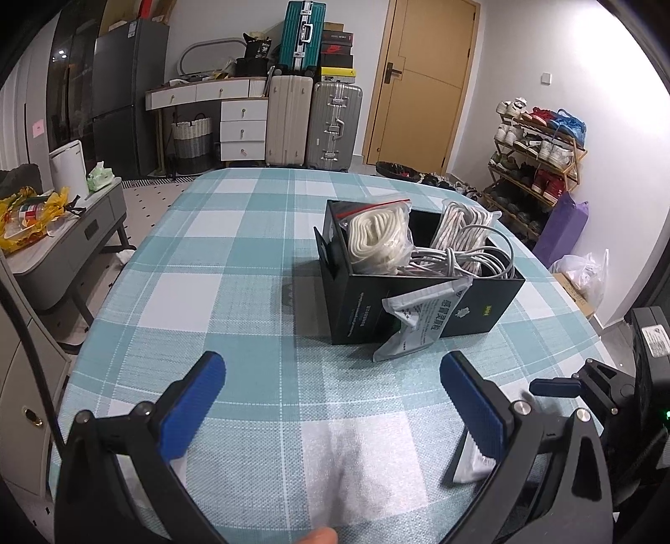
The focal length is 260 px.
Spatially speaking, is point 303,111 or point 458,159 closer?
point 303,111

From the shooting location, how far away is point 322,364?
191 millimetres

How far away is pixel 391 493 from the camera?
117mm

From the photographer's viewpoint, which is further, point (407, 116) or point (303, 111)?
point (407, 116)

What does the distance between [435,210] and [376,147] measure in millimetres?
2068

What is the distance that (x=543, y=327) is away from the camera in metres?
0.258

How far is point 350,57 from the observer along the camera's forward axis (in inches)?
53.78

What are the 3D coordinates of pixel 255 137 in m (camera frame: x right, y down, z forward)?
(-0.565, -1.028, 1.607)

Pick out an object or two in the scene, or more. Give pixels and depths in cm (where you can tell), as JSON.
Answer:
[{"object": "bagged white rope", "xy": [377, 239]}, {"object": "black box", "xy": [482, 301], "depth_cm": 20.1}, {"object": "round table", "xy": [235, 260], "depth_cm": 27.2}, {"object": "silver-white sachet", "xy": [415, 322], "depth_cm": 16.8}, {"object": "shoe rack", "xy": [536, 168], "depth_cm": 117.8}]

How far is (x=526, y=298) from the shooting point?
30.0 centimetres

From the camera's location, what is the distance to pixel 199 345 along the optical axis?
0.183 m

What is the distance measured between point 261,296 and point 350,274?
0.111 meters

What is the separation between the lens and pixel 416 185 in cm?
59.7

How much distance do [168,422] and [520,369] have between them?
11.42 inches

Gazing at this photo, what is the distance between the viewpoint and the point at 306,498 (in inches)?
4.38

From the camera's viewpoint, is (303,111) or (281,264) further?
(303,111)

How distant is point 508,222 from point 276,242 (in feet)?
5.882

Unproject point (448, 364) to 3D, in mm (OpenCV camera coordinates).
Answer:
(51, 38, 101)
